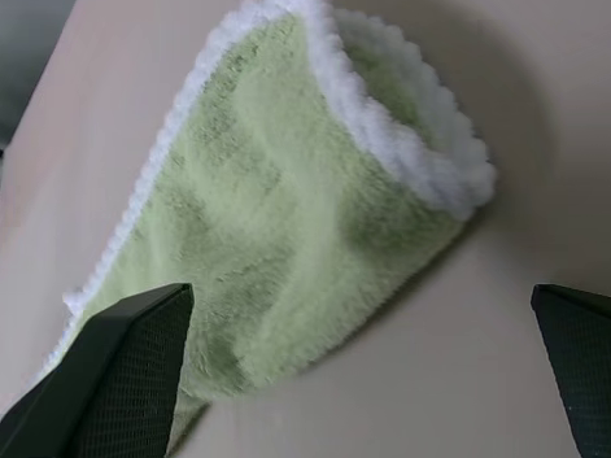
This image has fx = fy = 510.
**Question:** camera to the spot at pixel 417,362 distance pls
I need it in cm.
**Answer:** 11

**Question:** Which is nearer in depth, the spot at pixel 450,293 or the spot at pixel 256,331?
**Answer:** spot at pixel 450,293

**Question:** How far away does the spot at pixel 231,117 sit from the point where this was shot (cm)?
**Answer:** 16

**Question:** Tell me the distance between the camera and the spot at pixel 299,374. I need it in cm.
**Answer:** 14

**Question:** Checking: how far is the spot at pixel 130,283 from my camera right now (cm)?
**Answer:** 20

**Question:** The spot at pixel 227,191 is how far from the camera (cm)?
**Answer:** 16

